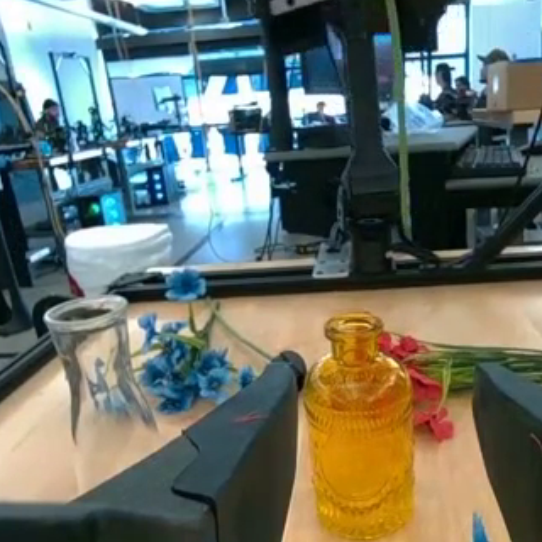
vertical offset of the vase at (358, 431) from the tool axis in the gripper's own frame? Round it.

It's 12 cm down in the gripper's frame.

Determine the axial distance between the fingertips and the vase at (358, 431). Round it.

Around 17 cm forward.

